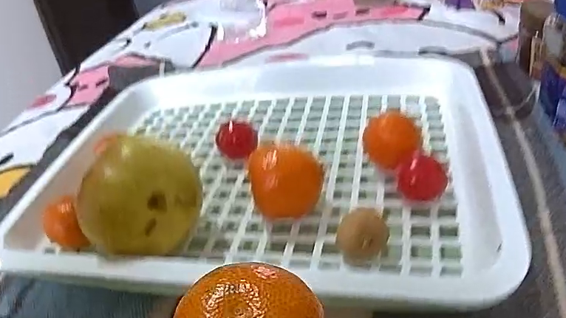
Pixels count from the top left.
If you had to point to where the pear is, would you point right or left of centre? Left
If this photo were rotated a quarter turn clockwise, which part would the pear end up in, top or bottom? Top
